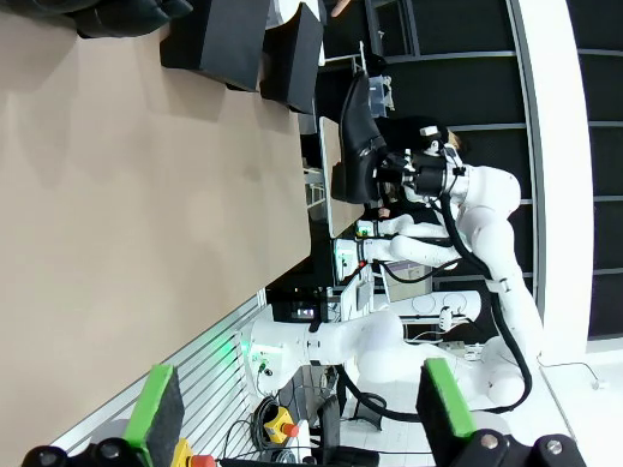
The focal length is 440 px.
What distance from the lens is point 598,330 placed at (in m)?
3.50

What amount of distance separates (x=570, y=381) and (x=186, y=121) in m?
3.88

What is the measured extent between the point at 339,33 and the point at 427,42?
0.89 meters

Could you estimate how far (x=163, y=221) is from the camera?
1.831 feet

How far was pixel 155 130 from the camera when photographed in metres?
0.54

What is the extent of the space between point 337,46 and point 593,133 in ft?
8.36

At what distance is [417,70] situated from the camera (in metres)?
3.75

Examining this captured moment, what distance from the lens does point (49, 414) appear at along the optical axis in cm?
32.8

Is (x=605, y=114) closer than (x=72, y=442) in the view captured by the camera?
No

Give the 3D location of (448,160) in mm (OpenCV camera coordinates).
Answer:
(286, -154, 872)

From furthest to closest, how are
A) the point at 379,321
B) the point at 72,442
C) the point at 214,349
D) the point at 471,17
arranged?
the point at 471,17 > the point at 379,321 > the point at 214,349 > the point at 72,442

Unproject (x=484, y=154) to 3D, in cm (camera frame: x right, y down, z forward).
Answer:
(156.2, -72.5, 369.4)

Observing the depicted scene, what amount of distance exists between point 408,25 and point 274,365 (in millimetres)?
3600

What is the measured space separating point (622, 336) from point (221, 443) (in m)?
4.15

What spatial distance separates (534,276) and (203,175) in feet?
12.22

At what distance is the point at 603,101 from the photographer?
10.212 ft

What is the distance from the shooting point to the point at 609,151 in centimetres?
319.0

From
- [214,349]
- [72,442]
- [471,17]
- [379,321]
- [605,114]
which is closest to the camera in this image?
[72,442]

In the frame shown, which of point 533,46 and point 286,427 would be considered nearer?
point 286,427

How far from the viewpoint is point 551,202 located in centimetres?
338.4

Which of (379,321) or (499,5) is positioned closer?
(379,321)

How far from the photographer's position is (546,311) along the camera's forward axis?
3.53 metres

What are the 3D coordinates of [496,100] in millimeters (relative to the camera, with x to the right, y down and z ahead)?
(1663, -1209, 3565)
